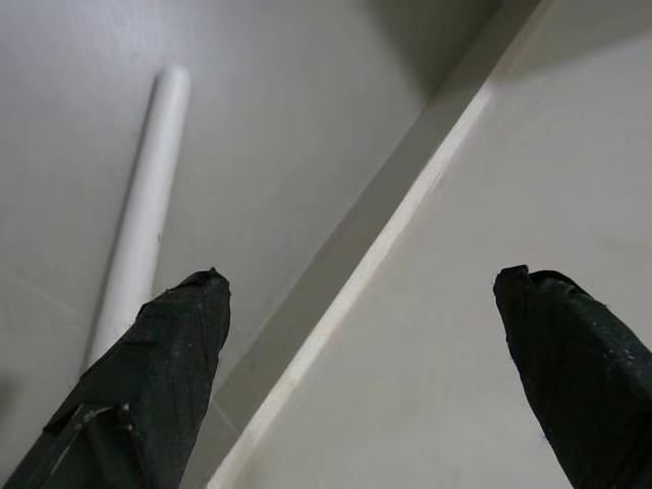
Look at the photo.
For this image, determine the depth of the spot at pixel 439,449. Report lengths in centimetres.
29.3
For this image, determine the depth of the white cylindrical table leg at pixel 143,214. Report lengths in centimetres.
35.6
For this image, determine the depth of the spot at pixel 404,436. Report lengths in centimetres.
31.9
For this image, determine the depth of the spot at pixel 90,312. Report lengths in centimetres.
34.1
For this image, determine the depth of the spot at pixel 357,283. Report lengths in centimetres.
48.2
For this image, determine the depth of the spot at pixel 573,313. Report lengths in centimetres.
7.6
